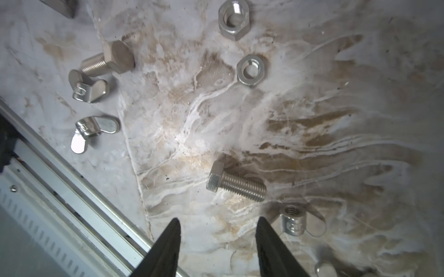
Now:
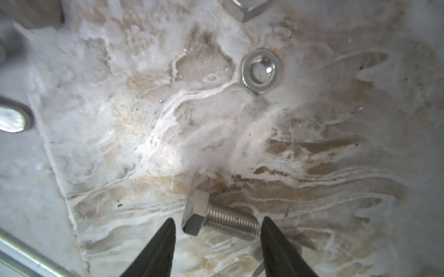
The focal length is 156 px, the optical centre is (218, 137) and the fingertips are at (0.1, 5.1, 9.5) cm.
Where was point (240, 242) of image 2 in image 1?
[256, 209]
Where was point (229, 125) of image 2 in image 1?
[235, 113]
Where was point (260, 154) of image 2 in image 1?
[262, 133]
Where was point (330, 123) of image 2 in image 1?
[319, 100]
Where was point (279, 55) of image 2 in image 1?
[265, 57]
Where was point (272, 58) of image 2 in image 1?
[257, 60]
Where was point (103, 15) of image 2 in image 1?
[154, 58]
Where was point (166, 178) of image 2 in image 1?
[196, 157]
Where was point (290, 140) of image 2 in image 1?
[286, 118]
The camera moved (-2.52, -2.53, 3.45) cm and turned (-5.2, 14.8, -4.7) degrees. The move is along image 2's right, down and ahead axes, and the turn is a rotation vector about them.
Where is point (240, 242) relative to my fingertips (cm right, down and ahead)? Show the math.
Match in image 1: (256, 209)
Lens distortion: small
Without the rotation = (256, 209) rotated by (5.2, -14.8, 4.7) degrees = (209, 192)
Parallax in y = 192 − 242 = -50 px
Pixels from centre = 192 − 137 = 55 px
Depth = (focal length × move down − pixels from centre × move ahead) ÷ parallax = (156 × (-2.53) − 55 × 3.45) ÷ (-50) = (-394.68 − 189.75) ÷ (-50) = -584.43 ÷ (-50) = 11.7 cm
Right of the camera ≈ 1.7 cm
Down from the camera ≈ 7.4 cm
Offset = (right, down, depth) − fingertips = (1.7, 7.4, 11.7) − (0.1, 5.1, 9.5) = (1.6, 2.3, 2.2) cm
Is that point where the fingertips would close? no
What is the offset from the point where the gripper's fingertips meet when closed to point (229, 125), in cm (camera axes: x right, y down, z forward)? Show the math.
Match in image 1: (235, 113)
Lens distortion: small
Without the rotation = (235, 113) rotated by (5.2, -14.8, 4.7) degrees = (197, 98)
Parallax in x = 197 − 229 = -32 px
Pixels from centre = 197 − 218 = -21 px
Depth = (focal length × move right − pixels from centre × move ahead) ÷ parallax = (156 × (-2.52) − (-21) × 3.45) ÷ (-32) = (-393.12 − (-72.45)) ÷ (-32) = -320.67 ÷ (-32) = 10.0 cm
Right of the camera = (x − centre x) × depth ÷ focal length = (229 − 218) × 10.0 ÷ 156 = 0.7 cm
Down from the camera = (y − centre y) × depth ÷ focal length = (125 − 137) × 10.0 ÷ 156 = -0.8 cm
Offset = (right, down, depth) − fingertips = (0.7, -0.8, 10.0) − (0.1, 5.1, 9.5) = (0.6, -5.9, 0.5) cm
Is that point where the fingertips would close? no
